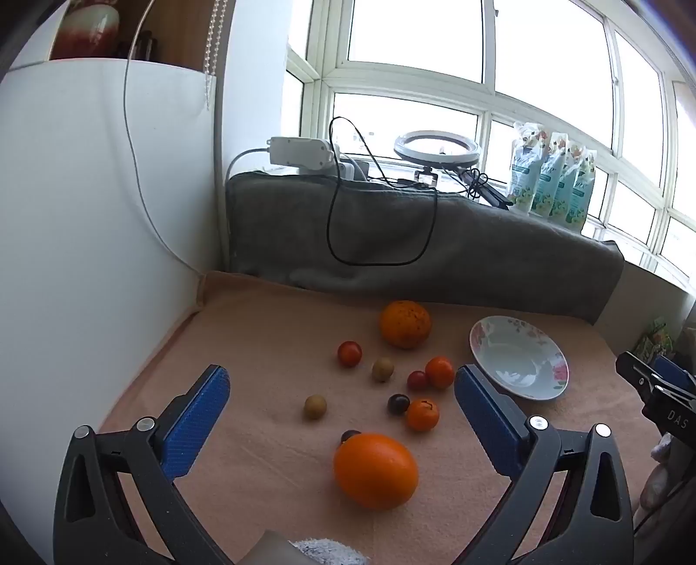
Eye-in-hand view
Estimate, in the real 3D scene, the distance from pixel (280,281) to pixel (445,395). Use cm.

Roughly 32.2 centimetres.

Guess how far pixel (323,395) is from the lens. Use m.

The camera is 0.290 metres from pixel (323,395).

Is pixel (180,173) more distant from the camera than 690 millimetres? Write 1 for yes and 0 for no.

0

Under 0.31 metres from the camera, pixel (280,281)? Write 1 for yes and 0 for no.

0

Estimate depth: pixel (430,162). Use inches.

Around 22.4 inches.

